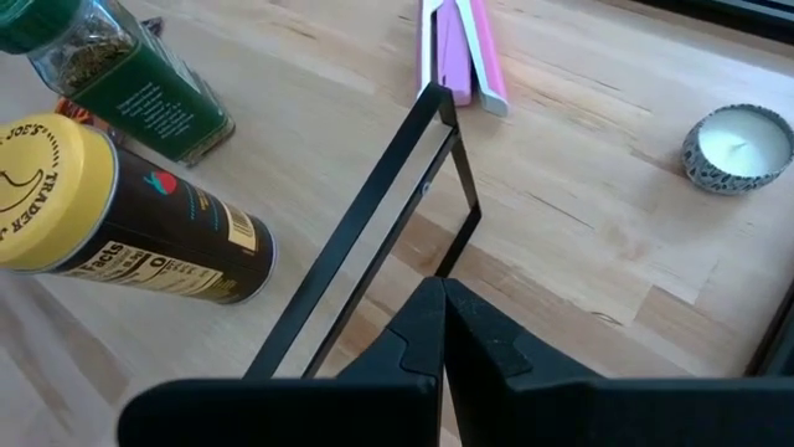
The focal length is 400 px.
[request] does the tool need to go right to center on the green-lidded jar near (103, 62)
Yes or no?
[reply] No.
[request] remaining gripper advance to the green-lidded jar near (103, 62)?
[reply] Approx. 3.5in.
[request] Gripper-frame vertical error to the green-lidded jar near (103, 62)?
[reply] 2.4in up.
